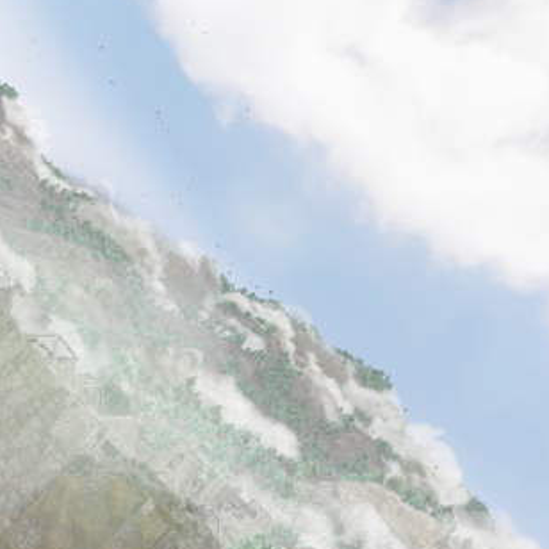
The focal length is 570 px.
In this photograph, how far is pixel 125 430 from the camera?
75.2 metres

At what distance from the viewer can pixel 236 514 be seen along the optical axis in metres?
74.5

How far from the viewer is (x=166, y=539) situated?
781 inches

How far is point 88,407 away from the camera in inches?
2914

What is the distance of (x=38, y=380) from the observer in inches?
982

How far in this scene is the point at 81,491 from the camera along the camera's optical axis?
2121 cm

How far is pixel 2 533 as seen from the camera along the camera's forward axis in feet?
68.2

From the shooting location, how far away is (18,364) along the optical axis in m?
25.7

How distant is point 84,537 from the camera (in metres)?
20.2

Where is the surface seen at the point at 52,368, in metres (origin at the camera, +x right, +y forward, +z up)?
(-25.28, 62.55, -10.57)

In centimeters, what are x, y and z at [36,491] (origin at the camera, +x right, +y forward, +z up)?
(-924, 2138, -834)

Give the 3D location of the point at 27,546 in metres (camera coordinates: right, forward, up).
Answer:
(-9.16, 20.44, -9.99)
